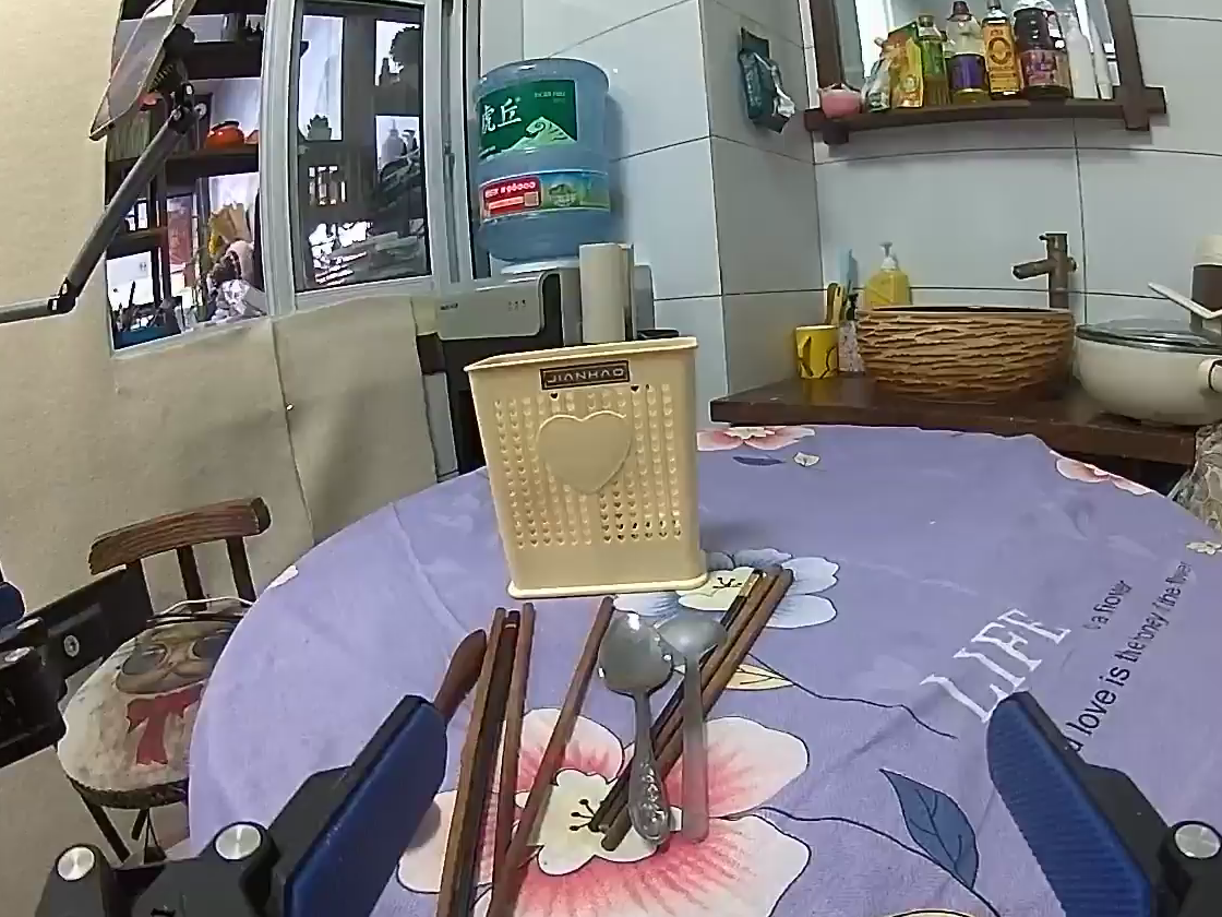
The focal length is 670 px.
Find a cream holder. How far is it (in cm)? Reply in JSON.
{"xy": [595, 477], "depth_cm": 40.7}
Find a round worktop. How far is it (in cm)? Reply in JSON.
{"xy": [1042, 564], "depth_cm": 40.5}
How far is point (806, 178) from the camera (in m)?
1.360
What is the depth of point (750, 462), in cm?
71.5
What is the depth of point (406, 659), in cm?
35.7
